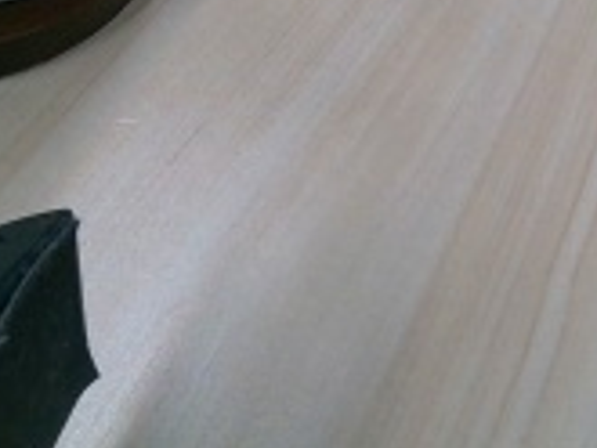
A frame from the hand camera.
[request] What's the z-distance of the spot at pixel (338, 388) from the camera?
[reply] About 0.143 m
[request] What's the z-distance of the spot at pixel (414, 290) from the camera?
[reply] About 0.155 m
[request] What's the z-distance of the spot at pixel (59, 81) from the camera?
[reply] About 0.166 m
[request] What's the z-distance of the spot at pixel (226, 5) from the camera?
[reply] About 0.183 m
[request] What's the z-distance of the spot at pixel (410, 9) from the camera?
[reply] About 0.192 m
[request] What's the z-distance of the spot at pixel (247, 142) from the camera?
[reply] About 0.166 m
